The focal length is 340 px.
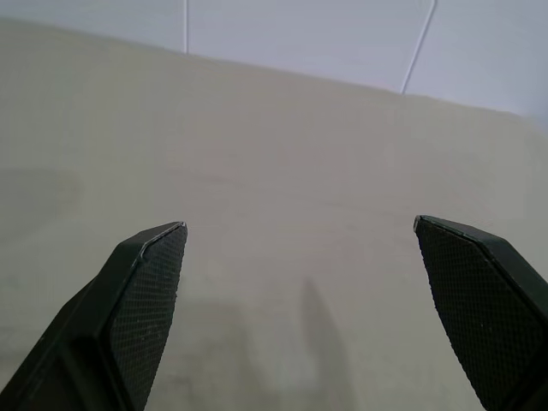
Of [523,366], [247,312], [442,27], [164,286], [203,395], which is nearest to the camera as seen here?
[523,366]

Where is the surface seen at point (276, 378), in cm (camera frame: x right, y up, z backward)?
(0.2, -7.3, -14.0)

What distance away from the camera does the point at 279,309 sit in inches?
6.57

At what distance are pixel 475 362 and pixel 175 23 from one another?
62.2cm

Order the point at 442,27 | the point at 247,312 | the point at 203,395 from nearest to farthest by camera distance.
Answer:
the point at 203,395, the point at 247,312, the point at 442,27

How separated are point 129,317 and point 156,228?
0.094ft

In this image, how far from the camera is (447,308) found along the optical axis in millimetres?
85

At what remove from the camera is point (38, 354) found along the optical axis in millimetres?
53

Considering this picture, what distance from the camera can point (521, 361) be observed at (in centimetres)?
6.1

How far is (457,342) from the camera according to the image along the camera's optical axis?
0.080 meters

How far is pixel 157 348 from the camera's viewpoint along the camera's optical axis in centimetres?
7.8

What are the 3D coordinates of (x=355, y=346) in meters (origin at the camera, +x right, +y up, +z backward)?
(0.038, -0.064, -0.154)

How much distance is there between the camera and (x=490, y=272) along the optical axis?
0.069 meters

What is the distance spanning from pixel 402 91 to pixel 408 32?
98 mm

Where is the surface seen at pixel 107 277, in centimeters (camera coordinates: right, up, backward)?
(-3.3, -1.4, -6.6)

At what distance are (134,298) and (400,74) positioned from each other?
1.974 feet

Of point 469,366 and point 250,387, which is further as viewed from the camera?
point 250,387

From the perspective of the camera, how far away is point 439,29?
519 mm

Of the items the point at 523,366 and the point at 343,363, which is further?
the point at 343,363

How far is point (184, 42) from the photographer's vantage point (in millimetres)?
568

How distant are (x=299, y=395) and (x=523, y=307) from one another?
0.102m

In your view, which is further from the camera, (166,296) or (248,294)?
(248,294)

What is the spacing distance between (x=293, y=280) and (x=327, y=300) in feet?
0.068
